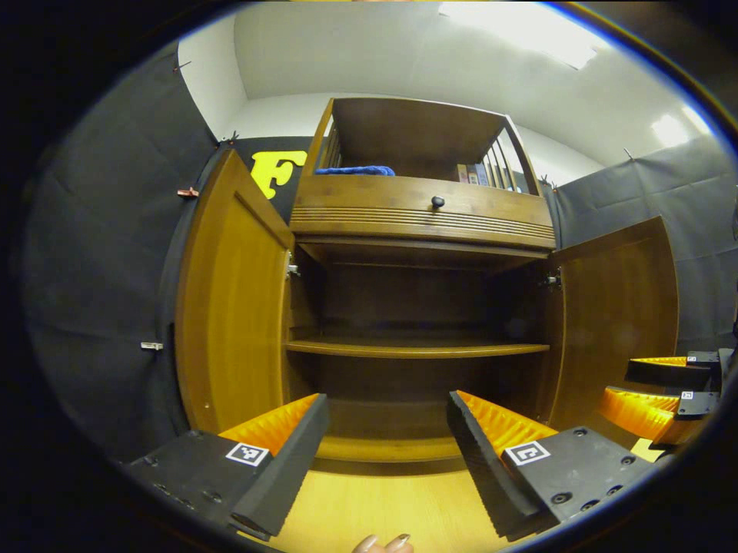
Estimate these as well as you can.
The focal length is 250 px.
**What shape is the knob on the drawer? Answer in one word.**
Round

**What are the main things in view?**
Open cabinet, books, blue item, yellow letter, grippers, dark curtains

**I want to know how far the point at (423,223) is from the camera.**
Approx. 18.0 inches.

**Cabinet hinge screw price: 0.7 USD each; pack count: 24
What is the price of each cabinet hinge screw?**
Each cabinet hinge screw costs 0.7 USD.

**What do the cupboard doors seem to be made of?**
Wood

